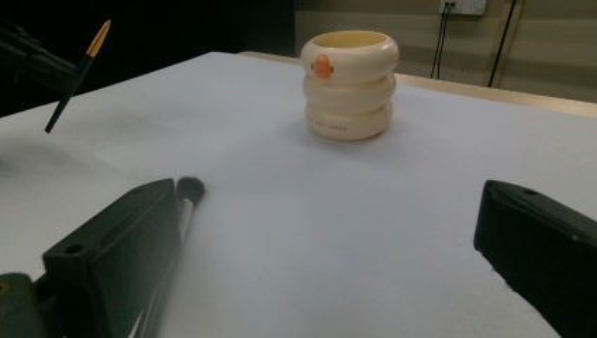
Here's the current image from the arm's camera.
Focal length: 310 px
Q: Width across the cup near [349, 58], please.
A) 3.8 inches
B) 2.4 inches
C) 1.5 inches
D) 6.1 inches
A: A
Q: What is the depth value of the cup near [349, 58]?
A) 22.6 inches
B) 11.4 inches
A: B
